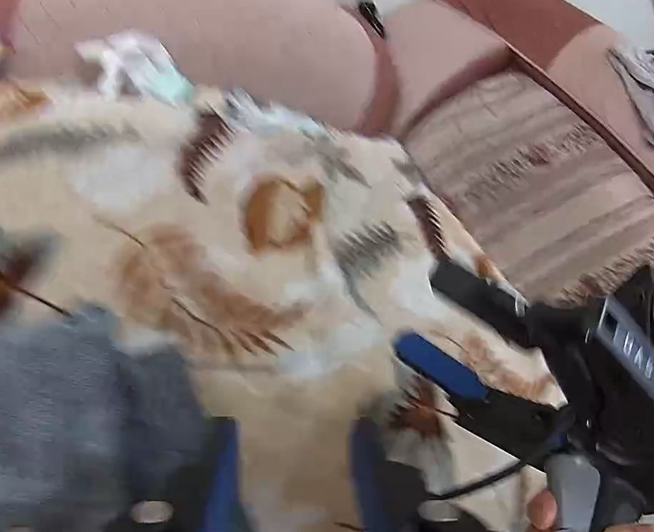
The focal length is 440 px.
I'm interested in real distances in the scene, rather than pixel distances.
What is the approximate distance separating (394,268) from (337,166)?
207mm

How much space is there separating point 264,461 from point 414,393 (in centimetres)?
17.0

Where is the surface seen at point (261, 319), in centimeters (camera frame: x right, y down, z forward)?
(-5.2, 4.3, 35.0)

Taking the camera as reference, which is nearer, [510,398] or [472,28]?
[510,398]

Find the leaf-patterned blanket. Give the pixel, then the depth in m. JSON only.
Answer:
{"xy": [149, 196], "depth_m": 0.383}

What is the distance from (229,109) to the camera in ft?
1.976

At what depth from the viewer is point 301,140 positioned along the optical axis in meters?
0.653

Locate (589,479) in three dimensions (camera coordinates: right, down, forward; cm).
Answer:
(12.8, 9.6, 16.4)

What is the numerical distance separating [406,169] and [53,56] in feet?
2.041

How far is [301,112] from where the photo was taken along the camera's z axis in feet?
2.420

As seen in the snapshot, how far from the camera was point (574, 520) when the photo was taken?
0.507 feet

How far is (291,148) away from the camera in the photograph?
0.613m

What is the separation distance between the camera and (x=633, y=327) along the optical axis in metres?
0.148

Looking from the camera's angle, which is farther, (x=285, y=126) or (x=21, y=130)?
(x=285, y=126)

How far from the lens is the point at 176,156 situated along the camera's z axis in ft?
1.477

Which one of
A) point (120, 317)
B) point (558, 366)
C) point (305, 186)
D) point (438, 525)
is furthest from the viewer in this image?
point (305, 186)

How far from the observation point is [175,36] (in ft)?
1.765

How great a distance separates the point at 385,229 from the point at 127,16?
0.463 m
